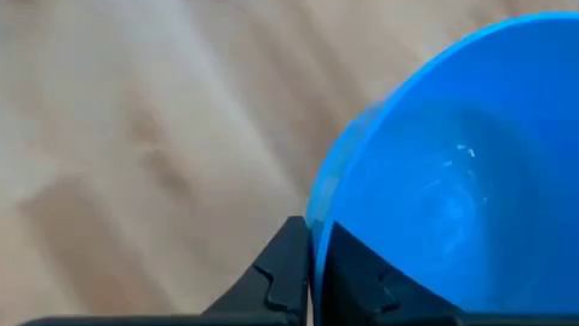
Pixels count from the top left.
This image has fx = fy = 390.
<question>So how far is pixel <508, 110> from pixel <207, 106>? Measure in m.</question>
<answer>~0.130 m</answer>
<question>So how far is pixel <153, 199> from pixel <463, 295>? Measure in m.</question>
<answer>~0.145 m</answer>
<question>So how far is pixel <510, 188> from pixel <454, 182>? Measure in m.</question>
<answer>~0.021 m</answer>
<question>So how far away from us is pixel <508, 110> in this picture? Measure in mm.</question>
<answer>~134 mm</answer>
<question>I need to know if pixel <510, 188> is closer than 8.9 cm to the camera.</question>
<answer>no</answer>
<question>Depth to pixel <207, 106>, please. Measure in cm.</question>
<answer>~19.5 cm</answer>
